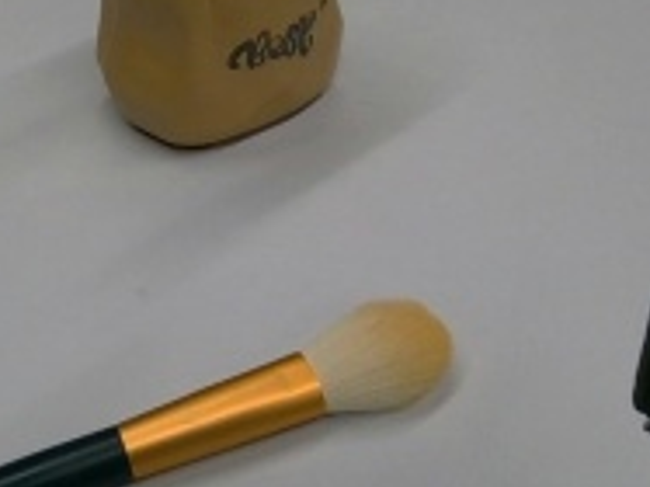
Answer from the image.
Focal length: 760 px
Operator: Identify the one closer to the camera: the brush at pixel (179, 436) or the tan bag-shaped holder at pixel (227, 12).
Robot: brush
